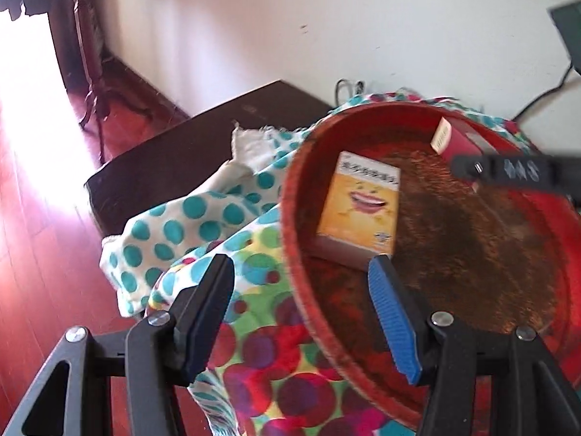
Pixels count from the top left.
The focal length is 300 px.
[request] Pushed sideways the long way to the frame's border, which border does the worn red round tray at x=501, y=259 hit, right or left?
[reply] left
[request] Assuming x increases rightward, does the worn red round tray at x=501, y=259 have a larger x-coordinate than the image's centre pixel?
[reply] yes
